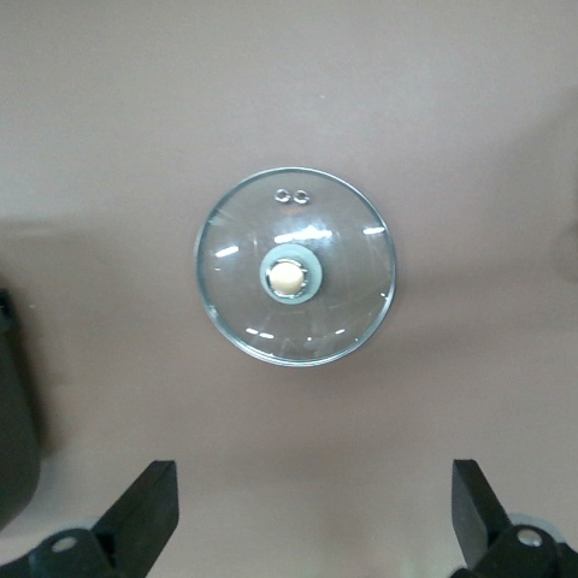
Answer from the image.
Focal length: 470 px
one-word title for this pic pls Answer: Lid
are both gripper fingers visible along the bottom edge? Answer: Yes, one shows at the bottom left and one at the bottom right.
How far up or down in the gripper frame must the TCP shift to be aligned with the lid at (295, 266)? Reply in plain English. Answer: It's 0.062 metres up.
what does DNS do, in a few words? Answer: Translates domain names to IP addresses
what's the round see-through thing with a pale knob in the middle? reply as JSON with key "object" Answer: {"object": "glass lid"}
